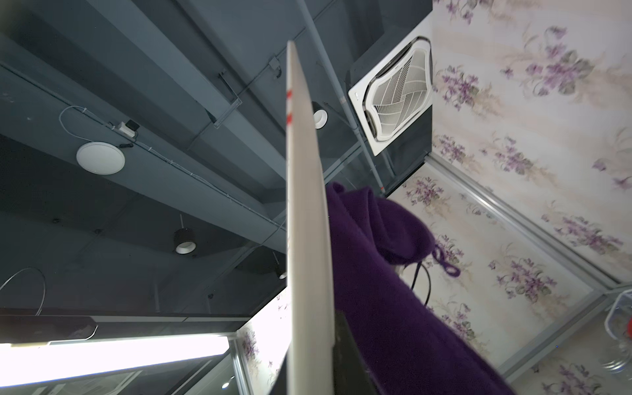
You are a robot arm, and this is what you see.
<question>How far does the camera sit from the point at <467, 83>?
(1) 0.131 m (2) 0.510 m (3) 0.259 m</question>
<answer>(2)</answer>
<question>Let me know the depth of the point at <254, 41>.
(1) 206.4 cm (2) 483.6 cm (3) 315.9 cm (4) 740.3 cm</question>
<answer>(1)</answer>
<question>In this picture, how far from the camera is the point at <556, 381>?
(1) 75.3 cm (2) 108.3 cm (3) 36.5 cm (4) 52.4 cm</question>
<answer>(4)</answer>
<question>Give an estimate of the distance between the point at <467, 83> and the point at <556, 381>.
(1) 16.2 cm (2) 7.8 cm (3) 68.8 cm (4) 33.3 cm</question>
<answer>(3)</answer>
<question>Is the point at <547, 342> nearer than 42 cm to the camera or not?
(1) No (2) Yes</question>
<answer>(1)</answer>
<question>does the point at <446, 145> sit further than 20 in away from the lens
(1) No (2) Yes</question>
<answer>(2)</answer>
